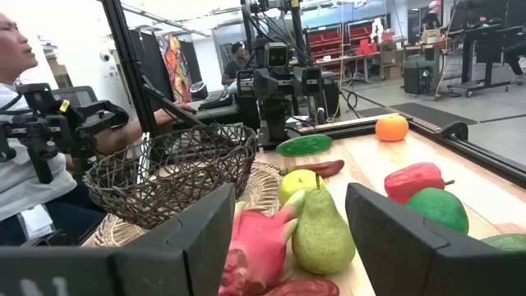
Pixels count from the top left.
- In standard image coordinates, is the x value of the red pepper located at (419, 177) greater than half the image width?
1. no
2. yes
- 2. yes
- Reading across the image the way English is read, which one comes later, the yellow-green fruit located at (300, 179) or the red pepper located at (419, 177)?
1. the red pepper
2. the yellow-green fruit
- 1. the red pepper
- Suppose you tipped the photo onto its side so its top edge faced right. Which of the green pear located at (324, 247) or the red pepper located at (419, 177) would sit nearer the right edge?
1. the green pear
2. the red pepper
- 2. the red pepper
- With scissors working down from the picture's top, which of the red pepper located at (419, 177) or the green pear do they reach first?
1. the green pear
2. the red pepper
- 2. the red pepper
